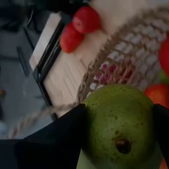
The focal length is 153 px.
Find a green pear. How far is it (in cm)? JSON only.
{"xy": [118, 125], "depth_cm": 8.1}
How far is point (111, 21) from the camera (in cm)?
47.1
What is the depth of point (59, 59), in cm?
65.1
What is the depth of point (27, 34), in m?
2.92
